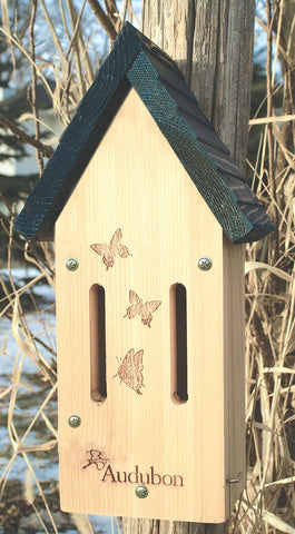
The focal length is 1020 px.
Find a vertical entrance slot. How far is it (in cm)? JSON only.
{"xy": [97, 343], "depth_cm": 77.4}
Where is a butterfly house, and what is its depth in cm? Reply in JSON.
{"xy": [146, 294], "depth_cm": 73.9}
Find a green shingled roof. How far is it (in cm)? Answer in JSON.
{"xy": [170, 122], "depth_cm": 72.4}
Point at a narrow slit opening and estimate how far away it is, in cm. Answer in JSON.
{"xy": [178, 343], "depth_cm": 82.7}
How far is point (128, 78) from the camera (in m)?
0.74
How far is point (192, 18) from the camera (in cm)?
82.3
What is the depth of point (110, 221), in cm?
74.7
